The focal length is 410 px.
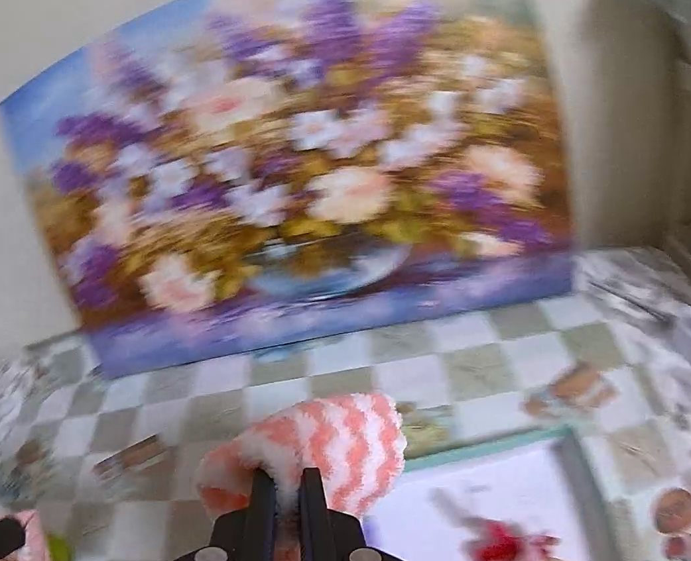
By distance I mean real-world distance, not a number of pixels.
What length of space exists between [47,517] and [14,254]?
1.288ft

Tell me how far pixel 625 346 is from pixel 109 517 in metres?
0.559

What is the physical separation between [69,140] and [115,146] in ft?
0.197

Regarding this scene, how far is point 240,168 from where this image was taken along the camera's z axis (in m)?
0.379

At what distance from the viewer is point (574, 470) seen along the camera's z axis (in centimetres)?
26.4

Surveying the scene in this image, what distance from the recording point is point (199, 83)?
0.347m

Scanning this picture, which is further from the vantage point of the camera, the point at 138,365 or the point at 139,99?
the point at 138,365

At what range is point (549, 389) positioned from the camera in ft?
1.104

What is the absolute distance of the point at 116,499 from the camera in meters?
0.312

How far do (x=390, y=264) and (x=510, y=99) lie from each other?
0.715 feet

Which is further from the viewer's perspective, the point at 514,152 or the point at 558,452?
the point at 514,152

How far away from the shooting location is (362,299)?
0.427m

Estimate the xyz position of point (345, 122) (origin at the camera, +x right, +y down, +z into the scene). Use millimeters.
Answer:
(5, -151, 369)

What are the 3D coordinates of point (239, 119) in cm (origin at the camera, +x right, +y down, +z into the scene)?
(-9.4, -15.9, 36.3)

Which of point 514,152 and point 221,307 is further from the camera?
point 221,307

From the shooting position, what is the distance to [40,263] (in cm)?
48.0

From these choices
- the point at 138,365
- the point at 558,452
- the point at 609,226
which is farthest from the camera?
the point at 609,226

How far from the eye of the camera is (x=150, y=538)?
10.85 inches

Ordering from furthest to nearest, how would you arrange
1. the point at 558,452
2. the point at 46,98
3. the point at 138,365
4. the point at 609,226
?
the point at 609,226, the point at 138,365, the point at 46,98, the point at 558,452

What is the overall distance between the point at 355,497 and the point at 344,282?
1.012 ft

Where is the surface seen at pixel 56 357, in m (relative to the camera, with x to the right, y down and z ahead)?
(-0.433, 0.097, 0.494)

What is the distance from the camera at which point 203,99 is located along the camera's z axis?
35.3 cm

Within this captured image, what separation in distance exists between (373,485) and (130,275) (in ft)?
1.265
